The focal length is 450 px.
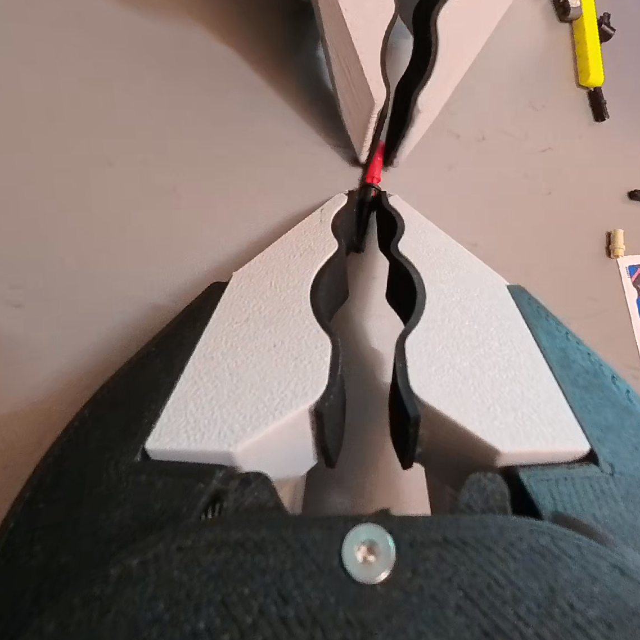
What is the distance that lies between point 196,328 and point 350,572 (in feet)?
0.16

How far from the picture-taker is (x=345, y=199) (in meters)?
0.12

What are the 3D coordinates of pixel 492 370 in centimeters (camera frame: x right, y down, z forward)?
(2.9, 0.8, 7.6)

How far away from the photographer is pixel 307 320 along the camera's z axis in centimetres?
8.7

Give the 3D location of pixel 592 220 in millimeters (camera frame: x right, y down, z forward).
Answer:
(118, -43, 179)

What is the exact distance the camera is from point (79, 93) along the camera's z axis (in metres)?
0.13

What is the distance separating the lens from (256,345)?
84mm

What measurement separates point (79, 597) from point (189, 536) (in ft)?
0.04

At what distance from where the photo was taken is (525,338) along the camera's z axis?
80mm

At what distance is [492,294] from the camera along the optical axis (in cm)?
8.9

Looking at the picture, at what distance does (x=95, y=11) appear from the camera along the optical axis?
0.13 meters

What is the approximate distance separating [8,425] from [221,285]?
0.219ft

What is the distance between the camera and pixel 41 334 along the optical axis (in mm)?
126

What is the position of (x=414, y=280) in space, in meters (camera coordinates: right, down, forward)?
(0.020, -0.009, 0.094)

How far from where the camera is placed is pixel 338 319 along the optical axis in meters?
0.15

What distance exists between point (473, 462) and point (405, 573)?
2.1 centimetres
